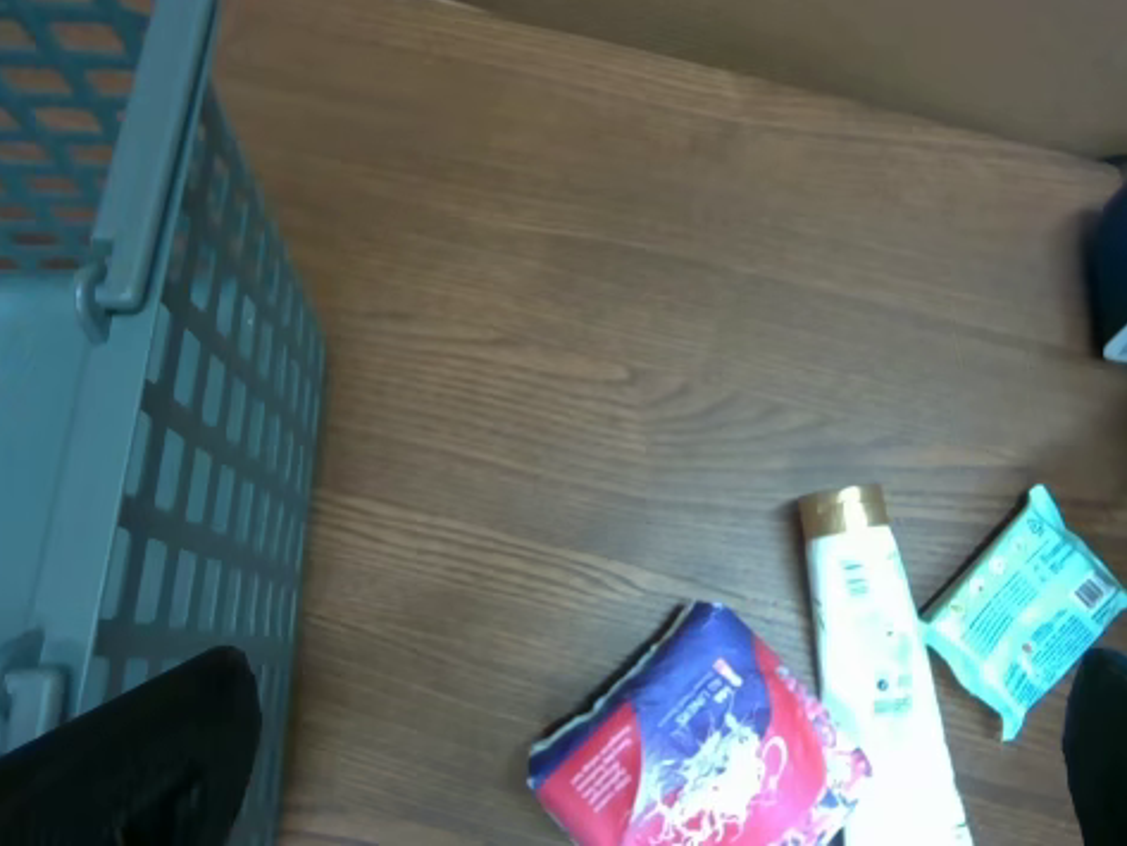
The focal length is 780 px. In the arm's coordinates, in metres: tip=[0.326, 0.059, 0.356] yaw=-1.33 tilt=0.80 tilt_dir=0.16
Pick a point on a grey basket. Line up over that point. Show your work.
Grey basket: pixel (103, 337)
Going straight down, the gripper lands at: (588, 690)
Gap right in the image ≈ -0.135 m
Gap up in the image ≈ 0.085 m
Image right, in the arm's axes = (cos(yaw), sin(yaw)) = (cos(-1.33), sin(-1.33)) = (0.238, -0.971)
Image up, in the arm's axes = (-sin(yaw), cos(yaw)) = (0.971, 0.238)
Move = gap right * image right + gap up * image up = -0.135 * (0.238, -0.971) + 0.085 * (0.971, 0.238) = (0.050, 0.151) m
Goal = tip + move = (0.326, 0.059) + (0.050, 0.151) = (0.376, 0.210) m
Length of the move = sqrt(0.050^2 + 0.151^2) = 0.159 m
Lined up before moving (within 0.02 m)? 0.159 >= 0.02, so no
